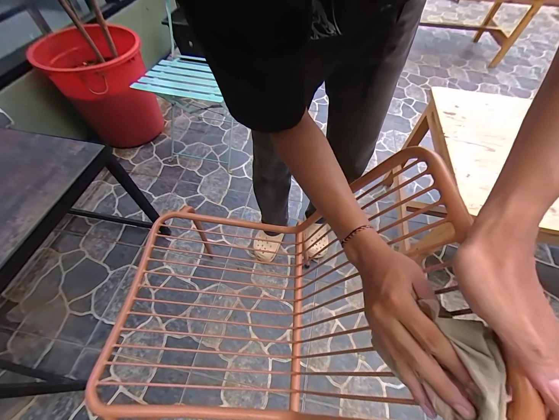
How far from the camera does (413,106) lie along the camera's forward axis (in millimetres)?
1787

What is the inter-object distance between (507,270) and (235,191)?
1170 mm

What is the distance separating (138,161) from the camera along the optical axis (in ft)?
4.540

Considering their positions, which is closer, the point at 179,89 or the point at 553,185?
the point at 553,185

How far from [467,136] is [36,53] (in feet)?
5.871

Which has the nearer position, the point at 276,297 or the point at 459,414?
the point at 459,414

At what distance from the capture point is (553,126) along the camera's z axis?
0.202m

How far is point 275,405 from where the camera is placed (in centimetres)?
78.6

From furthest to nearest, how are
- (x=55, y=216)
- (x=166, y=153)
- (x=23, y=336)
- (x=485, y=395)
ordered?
(x=166, y=153)
(x=23, y=336)
(x=55, y=216)
(x=485, y=395)

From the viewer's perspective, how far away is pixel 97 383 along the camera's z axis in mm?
447

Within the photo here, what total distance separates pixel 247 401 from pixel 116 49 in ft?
5.617

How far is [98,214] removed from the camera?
1.180m

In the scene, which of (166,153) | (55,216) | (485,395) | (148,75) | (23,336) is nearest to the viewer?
(485,395)

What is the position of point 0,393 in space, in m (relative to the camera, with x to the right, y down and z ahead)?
(-0.645, 0.424, 0.548)

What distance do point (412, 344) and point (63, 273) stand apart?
1312mm

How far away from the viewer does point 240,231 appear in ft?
3.757

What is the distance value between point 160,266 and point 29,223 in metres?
0.533

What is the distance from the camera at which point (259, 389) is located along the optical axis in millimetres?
806

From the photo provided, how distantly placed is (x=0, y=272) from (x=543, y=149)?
86.6cm

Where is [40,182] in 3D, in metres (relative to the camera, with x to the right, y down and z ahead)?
(-0.602, -0.070, 0.596)

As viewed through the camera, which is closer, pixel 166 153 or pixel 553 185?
pixel 553 185

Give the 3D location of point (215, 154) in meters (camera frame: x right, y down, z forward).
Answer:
(-0.387, -0.332, 1.425)

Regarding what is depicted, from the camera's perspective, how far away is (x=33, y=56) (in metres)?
1.051
